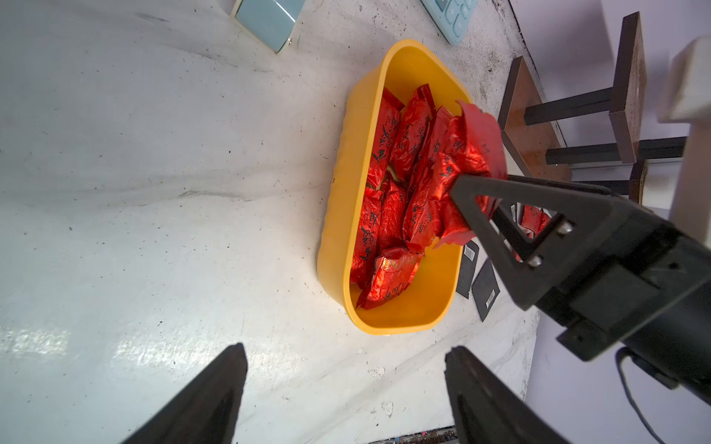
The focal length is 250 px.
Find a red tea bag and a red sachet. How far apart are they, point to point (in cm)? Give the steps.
Red tea bag: pixel (369, 225), depth ~ 25.7 cm
Red sachet: pixel (396, 262), depth ~ 24.7 cm
Offset across the image ~ 4.3 cm
Depth offset = 25.7 - 24.7 = 1.0 cm
Total distance = sqrt(offset across the image**2 + depth offset**2) = sqrt(4.3**2 + 1.0**2) = 4.4 cm
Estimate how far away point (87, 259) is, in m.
0.151
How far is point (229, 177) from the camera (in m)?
0.195
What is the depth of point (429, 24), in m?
0.329
